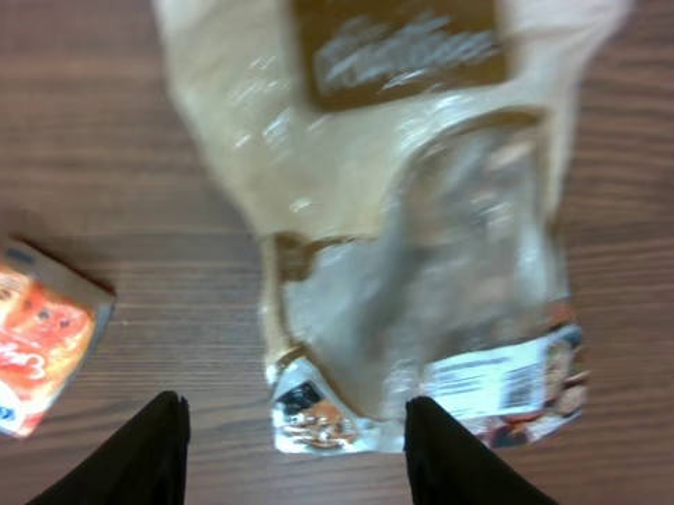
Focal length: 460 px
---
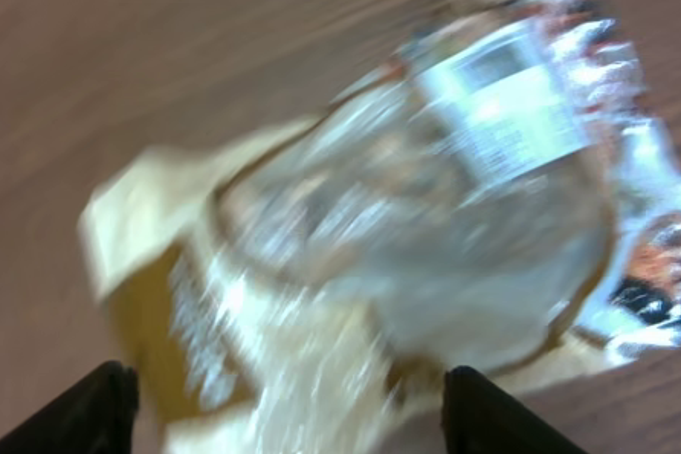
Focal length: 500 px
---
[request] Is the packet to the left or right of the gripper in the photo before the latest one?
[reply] Left
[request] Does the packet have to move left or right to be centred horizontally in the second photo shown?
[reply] Left
